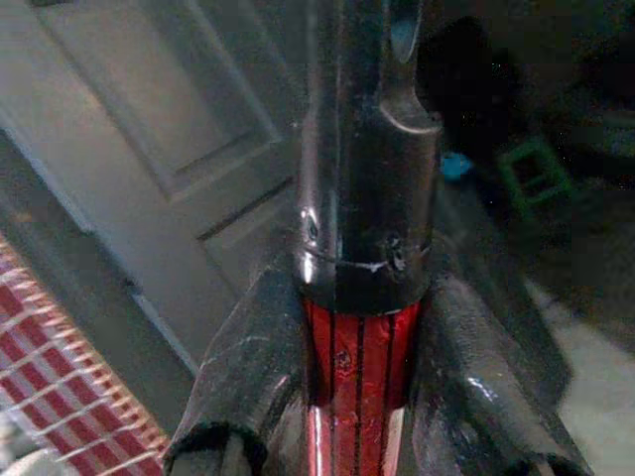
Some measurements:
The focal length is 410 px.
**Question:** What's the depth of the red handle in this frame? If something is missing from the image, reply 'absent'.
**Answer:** 70 millimeters.

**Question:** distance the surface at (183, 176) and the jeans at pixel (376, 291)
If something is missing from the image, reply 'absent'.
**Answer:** absent

